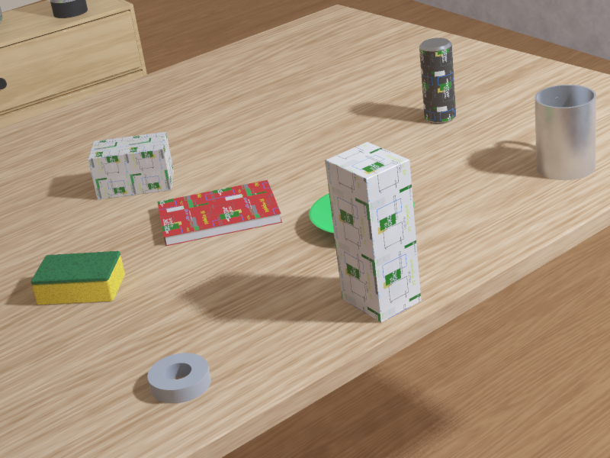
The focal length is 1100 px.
> Planning a pinch grasp on the can: how wide is it?
Options: 0.01 m | 0.02 m | 0.05 m | 0.03 m
0.05 m
> What is the true length of the sponge at (78, 278), not its size in pixels?
Options: 0.12 m | 0.18 m
0.12 m
> How far should the jaws open to grab the mug?
Options: 0.08 m | 0.05 m
0.08 m
> Which of the sponge at (78, 278) and the box at (131, 166) is at the front, depth-wise?
Options: the sponge | the box
the sponge
> Longest side of the mug — how long?
Options: 0.03 m | 0.07 m | 0.14 m
0.14 m
> What's the box at (131, 166)'s width?
Options: 0.21 m | 0.13 m
0.13 m
